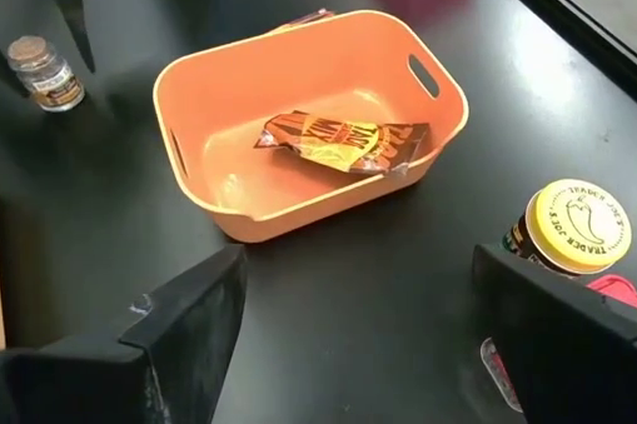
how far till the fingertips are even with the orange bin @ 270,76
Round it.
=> 26 cm
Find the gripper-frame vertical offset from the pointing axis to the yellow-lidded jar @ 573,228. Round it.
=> Down 3 cm
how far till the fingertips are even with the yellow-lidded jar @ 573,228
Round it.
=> 9 cm
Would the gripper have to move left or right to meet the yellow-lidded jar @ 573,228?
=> Right
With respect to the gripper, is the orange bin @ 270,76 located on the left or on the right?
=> Left
